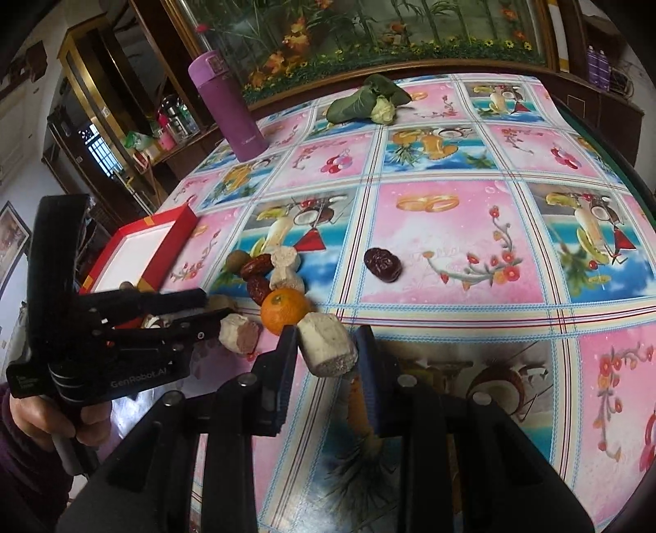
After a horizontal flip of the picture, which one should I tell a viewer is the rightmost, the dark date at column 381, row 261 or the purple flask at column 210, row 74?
The purple flask.

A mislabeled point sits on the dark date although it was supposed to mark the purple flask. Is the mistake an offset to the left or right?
Right.

